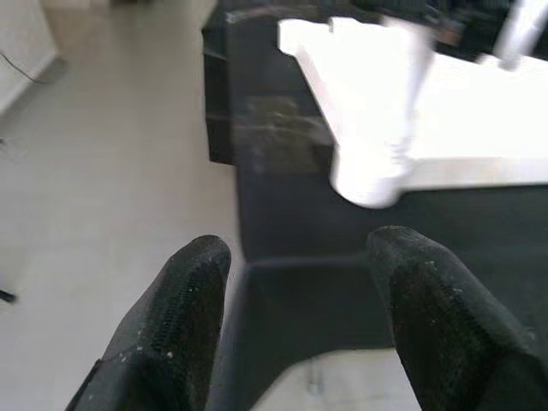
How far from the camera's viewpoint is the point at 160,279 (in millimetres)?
74

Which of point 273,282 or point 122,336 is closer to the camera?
point 122,336

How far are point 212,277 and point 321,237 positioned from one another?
182mm

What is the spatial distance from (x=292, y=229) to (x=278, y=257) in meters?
0.025

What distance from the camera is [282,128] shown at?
0.364m

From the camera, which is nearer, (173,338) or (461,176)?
(173,338)

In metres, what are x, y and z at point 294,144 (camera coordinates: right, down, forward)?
(0.017, -0.059, 0.343)

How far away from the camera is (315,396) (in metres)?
0.873

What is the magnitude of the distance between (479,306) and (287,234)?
0.203 metres

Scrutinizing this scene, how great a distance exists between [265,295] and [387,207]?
0.394ft

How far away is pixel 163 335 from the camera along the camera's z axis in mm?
60

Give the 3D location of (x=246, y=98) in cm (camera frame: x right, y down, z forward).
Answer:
(-3.6, -12.4, 40.8)

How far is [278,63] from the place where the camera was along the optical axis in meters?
0.494

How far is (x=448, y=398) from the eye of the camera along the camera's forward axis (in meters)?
0.063

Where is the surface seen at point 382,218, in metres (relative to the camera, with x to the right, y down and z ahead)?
(0.083, 0.012, 0.271)

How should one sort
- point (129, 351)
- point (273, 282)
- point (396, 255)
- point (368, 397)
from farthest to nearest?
1. point (368, 397)
2. point (273, 282)
3. point (396, 255)
4. point (129, 351)

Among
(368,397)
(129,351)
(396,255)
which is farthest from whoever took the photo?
(368,397)

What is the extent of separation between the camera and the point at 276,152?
33.1cm

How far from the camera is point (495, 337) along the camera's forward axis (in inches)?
2.22

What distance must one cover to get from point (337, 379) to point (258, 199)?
0.799 meters

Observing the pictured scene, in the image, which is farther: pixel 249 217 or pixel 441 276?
pixel 249 217

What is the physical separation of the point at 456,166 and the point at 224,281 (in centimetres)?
24.8

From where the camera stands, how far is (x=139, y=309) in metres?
0.066
